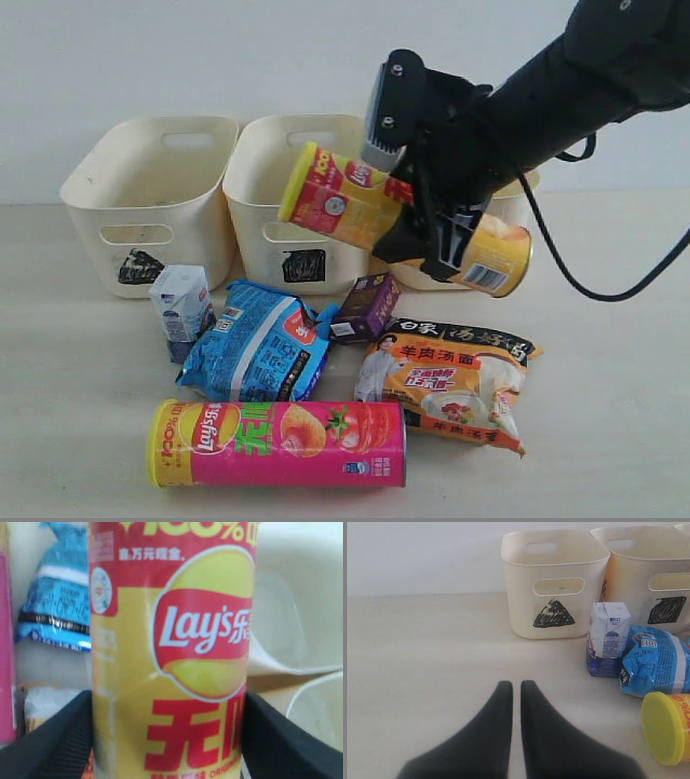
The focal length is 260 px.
L/R offset from the jaws to the triangle bin @ (550, 601): right 5 centimeters
gap fingertips the white carton @ (607, 637): 25 centimeters
TCP approach distance the triangle bin @ (550, 601): 33 centimeters
